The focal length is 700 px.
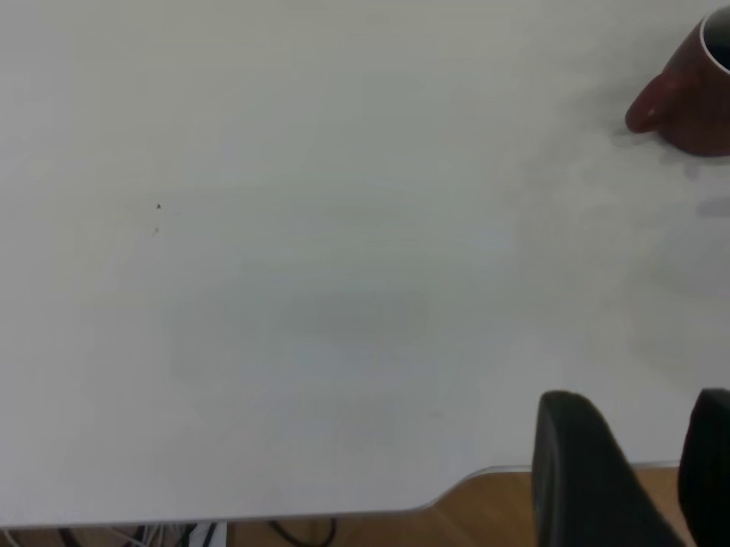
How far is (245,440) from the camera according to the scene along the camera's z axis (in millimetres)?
474

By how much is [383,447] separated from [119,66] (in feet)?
1.312

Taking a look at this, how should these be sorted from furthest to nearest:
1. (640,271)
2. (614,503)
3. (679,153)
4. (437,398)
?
1. (679,153)
2. (640,271)
3. (437,398)
4. (614,503)

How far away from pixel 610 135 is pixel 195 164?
0.344 m

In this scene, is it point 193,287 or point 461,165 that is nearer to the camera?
point 193,287

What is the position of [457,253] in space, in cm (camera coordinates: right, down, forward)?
(6.6, -2.2, 53.7)

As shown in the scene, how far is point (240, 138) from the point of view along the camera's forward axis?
1.906ft

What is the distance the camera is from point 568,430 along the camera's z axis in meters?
0.107

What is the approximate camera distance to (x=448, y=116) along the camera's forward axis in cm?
59.3

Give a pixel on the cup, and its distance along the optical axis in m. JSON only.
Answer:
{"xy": [698, 92], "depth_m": 0.520}

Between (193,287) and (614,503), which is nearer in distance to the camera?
(614,503)

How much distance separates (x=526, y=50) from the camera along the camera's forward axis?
0.625 m

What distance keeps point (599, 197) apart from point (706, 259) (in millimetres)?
92

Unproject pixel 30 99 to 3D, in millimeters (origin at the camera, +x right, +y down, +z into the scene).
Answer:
(-288, -154, 594)

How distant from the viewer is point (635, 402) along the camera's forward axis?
19.25 inches

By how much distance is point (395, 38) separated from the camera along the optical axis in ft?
2.065

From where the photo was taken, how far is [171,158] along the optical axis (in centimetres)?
57.1

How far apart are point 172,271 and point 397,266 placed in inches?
6.67
